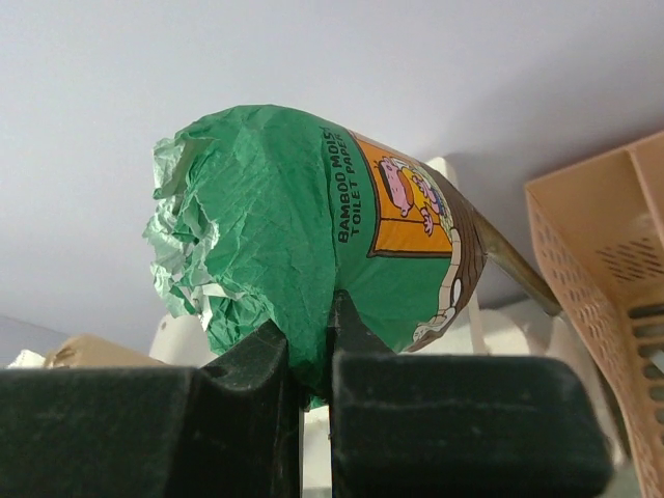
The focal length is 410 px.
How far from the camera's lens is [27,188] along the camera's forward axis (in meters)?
0.450

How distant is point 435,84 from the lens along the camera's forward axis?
30.1 cm

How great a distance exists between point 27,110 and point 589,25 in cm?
45.1

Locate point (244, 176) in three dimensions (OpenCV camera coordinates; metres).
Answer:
(-0.028, -0.020, 0.121)

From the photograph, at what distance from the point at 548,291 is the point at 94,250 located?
0.574 metres

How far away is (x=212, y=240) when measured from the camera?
12.2 centimetres

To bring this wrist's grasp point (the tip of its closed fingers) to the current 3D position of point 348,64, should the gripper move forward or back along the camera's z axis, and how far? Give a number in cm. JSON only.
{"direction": "forward", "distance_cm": 14.7}

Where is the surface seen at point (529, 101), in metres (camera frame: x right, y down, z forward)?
(0.142, -0.109, 0.304)

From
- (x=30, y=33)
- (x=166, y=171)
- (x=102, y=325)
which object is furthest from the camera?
(x=102, y=325)

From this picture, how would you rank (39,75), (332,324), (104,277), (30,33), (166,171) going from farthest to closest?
1. (104,277)
2. (39,75)
3. (30,33)
4. (166,171)
5. (332,324)

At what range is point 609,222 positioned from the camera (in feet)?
1.259

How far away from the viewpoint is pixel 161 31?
0.952 feet

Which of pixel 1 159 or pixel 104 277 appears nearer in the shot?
pixel 1 159

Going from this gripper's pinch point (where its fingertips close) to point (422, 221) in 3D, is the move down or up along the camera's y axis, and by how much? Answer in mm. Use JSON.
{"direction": "up", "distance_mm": 26}

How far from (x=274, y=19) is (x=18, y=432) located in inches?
11.67

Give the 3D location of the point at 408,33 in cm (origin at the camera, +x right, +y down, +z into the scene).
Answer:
(4.6, -14.3, 27.2)

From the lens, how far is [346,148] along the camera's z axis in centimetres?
14.1

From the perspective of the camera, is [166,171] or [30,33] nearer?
[166,171]

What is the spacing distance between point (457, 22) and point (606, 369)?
0.331 m

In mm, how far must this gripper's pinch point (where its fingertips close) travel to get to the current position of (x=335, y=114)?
222

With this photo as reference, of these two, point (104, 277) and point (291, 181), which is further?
point (104, 277)

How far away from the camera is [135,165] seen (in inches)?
15.97

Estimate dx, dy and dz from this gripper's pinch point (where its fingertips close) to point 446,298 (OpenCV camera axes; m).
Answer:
(0.047, 0.004, 0.017)

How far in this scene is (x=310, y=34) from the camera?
28.0 centimetres

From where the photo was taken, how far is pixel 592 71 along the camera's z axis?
0.279m

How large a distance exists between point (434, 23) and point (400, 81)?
0.155 feet

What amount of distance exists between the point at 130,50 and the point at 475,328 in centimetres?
32.1
